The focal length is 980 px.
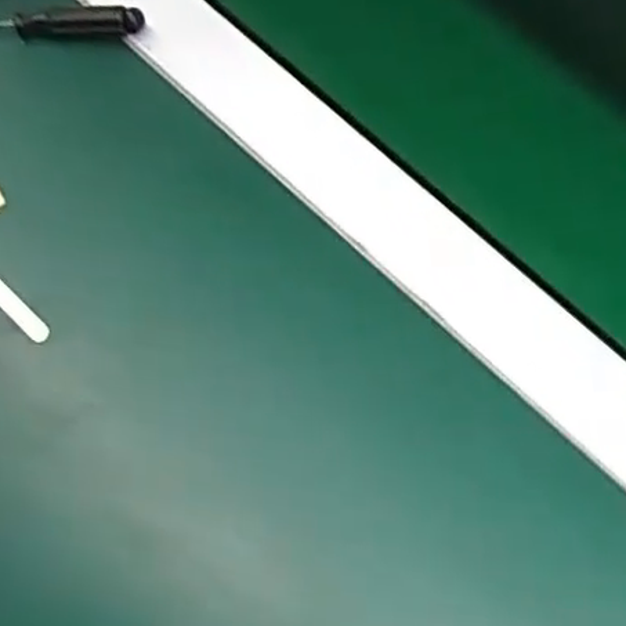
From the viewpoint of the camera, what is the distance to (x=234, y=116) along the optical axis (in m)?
0.46

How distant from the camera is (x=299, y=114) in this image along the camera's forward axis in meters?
0.46

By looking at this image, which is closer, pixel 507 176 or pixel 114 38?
pixel 114 38

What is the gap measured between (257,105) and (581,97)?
0.18 metres

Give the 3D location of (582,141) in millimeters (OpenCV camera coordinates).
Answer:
(143, -91, 526)

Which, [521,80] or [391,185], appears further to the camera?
[521,80]

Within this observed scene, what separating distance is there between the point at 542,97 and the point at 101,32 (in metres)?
0.23

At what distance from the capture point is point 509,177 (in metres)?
0.55

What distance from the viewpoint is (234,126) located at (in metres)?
0.46

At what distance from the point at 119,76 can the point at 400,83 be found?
171 mm

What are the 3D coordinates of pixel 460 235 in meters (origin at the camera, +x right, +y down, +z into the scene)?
(0.065, -0.034, 0.436)

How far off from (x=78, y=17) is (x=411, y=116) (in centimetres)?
19.8

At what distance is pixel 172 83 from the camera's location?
46.6 cm

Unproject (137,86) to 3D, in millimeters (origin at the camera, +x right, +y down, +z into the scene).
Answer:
(-82, -106, 465)

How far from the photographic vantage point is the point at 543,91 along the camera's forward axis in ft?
1.73

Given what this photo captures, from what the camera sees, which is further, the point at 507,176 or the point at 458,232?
the point at 507,176

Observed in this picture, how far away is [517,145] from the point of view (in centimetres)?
54.0

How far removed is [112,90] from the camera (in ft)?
1.53

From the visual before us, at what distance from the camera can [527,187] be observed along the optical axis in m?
0.54

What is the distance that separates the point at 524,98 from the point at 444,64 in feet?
0.15
